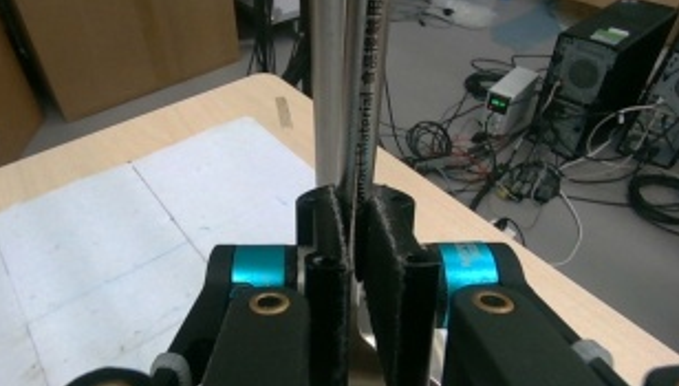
**Verify: the spot at pixel column 455, row 159 has smaller depth from the camera than the spot at pixel column 162, row 181. True or false?**
False.

**Depth reading at the spot at pixel column 490, row 137 in feet? Tell me briefly.**
Roughly 5.3 feet.

**The spot at pixel column 148, row 84 from the spot at pixel column 162, row 181, distance in feet? Tell me briefly.**
Straight line: 4.7 feet.

**Need the camera-distance difference: the spot at pixel column 54, row 76 minus the spot at pixel column 285, row 294. In feet, please. Tell me briefly.**
By about 4.6 feet.

**Could you check which is nearer to the camera, the spot at pixel column 583, row 296 or the spot at pixel column 148, row 84? Tell me briefly.**
The spot at pixel column 583, row 296 is nearer.

